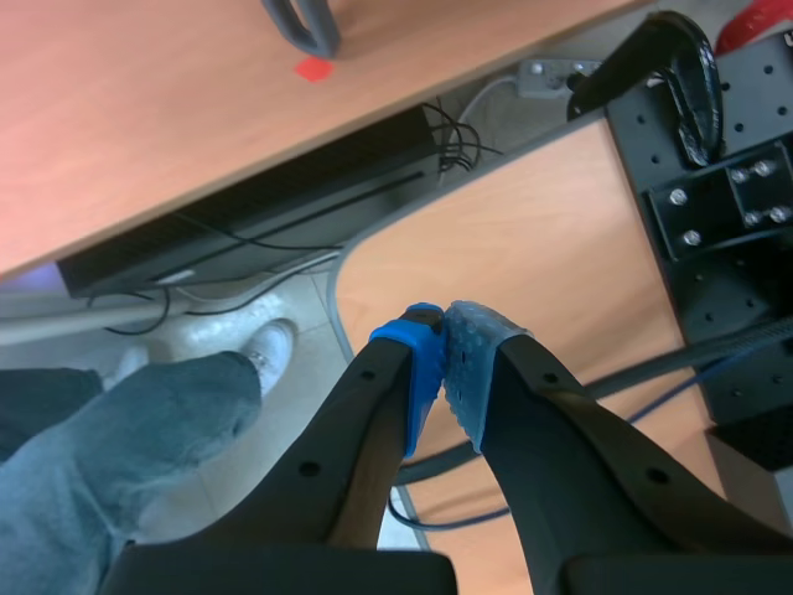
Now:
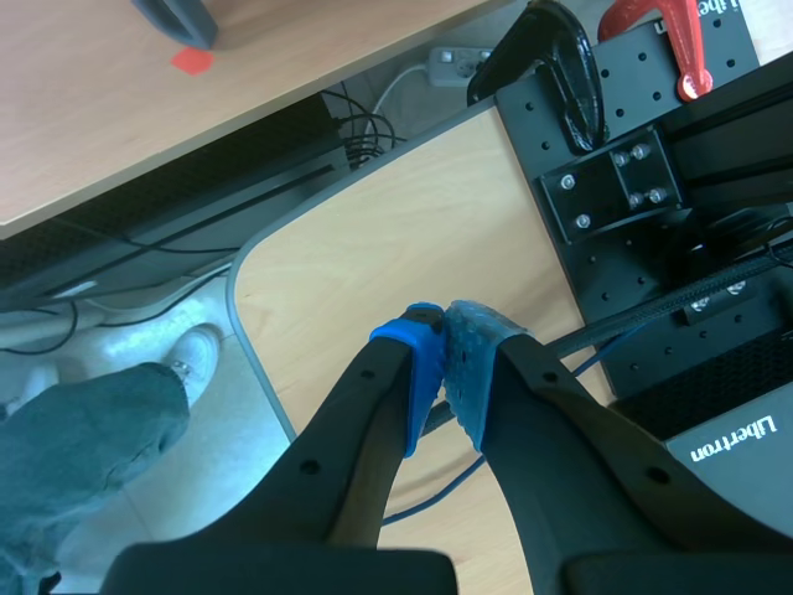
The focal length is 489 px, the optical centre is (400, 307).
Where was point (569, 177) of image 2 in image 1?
[679, 192]
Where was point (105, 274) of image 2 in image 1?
[204, 264]
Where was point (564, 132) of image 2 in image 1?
[677, 145]
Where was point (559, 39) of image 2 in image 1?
[679, 50]
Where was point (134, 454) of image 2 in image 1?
[211, 435]
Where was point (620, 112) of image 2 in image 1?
[739, 126]
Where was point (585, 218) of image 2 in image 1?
[694, 235]
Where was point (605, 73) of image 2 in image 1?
[725, 87]
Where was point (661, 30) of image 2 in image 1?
[790, 42]
